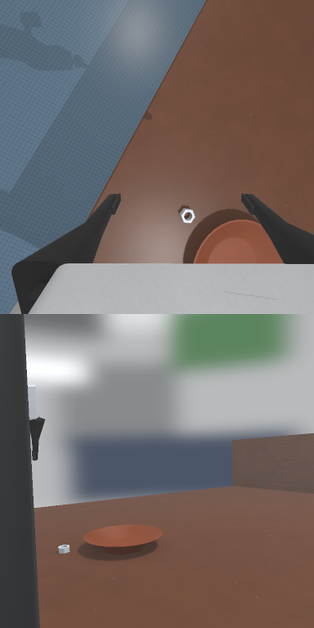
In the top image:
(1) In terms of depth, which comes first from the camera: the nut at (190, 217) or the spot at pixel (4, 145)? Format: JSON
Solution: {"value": "nut at (190, 217)"}
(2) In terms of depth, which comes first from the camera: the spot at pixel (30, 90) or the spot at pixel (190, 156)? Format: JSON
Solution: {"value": "spot at pixel (190, 156)"}
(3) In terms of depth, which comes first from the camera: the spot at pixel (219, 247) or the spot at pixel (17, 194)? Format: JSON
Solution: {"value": "spot at pixel (219, 247)"}
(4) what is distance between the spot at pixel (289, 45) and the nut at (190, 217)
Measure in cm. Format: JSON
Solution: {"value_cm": 36.0}
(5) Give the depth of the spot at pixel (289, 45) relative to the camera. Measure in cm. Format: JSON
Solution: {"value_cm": 37.5}
